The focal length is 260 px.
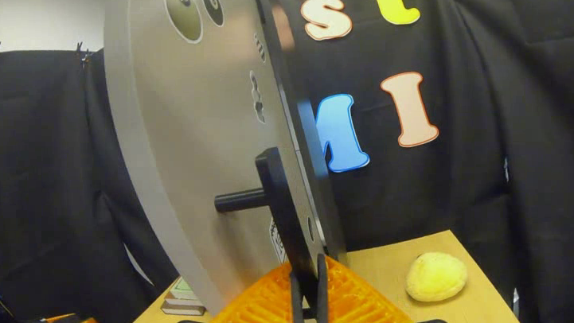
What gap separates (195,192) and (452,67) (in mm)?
986

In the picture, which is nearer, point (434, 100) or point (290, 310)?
point (290, 310)

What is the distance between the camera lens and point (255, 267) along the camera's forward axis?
0.14 metres

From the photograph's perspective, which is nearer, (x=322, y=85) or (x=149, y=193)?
(x=149, y=193)

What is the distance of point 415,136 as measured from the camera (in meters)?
0.83

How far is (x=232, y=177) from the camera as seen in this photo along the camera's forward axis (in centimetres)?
15.4

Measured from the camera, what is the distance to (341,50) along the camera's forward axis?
2.725 feet

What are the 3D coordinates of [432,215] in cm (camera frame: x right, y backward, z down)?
(56.2, -85.5, 24.4)

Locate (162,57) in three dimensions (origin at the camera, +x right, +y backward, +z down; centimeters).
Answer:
(-6.0, -10.0, -5.4)

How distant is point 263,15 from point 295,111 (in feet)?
0.64

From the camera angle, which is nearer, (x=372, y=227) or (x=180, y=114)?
(x=180, y=114)

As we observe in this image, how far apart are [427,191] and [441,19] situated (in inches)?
30.99

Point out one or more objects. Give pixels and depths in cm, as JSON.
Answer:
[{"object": "yellow lemon-like ball", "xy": [436, 276], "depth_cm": 49.5}]

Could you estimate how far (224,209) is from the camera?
0.13 m

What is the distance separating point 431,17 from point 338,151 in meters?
0.74

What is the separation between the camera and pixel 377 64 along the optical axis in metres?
0.82

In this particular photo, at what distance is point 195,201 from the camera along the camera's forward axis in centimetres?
11.0

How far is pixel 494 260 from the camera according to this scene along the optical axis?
692mm
